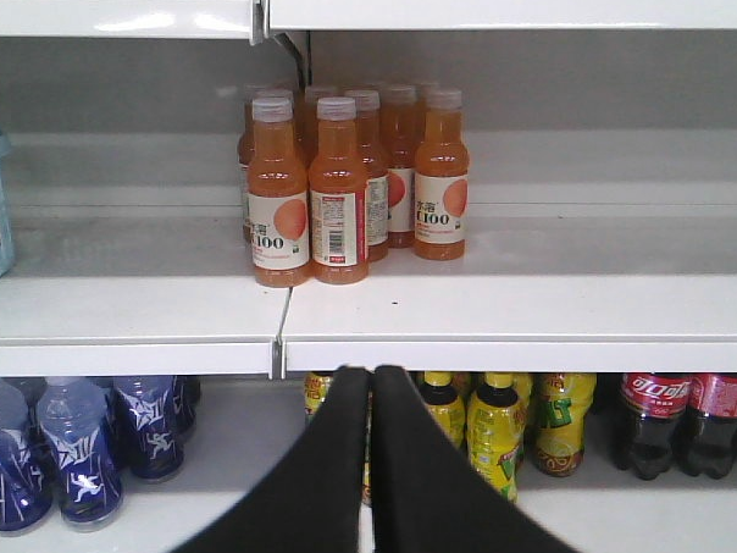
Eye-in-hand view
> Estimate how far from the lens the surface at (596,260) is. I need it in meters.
I'd estimate 0.727 meters.
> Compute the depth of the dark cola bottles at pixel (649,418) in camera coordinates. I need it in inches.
30.1 inches from the camera.
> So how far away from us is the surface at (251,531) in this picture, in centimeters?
Estimated at 6.5 centimeters.
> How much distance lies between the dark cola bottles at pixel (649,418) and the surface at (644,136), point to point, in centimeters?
I get 37.8 centimeters.
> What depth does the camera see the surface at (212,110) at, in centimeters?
Roughly 81.9 centimeters.
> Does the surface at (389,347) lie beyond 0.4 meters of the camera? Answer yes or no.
Yes.
